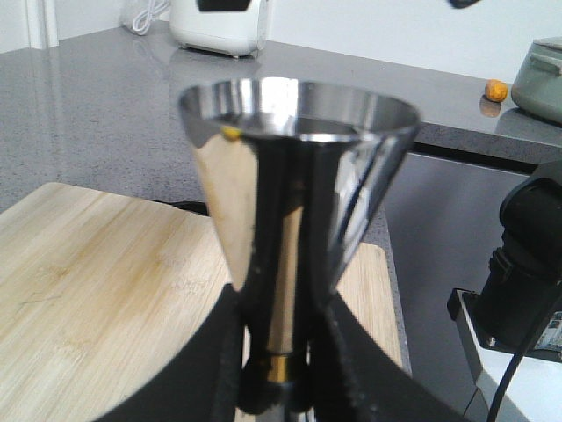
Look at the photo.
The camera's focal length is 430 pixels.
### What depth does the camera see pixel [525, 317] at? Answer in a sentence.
Looking through the camera, pixel [525, 317] is about 41.1cm away.

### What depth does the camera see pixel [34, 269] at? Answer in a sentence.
Looking through the camera, pixel [34, 269] is about 26.4cm away.

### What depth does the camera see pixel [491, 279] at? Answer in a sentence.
Looking through the camera, pixel [491, 279] is about 43.9cm away.

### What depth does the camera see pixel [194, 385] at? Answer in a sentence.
Looking through the camera, pixel [194, 385] is about 6.5cm away.

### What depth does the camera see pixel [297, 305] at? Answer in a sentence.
Looking through the camera, pixel [297, 305] is about 8.5cm away.

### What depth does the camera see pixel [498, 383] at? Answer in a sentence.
Looking through the camera, pixel [498, 383] is about 39.3cm away.

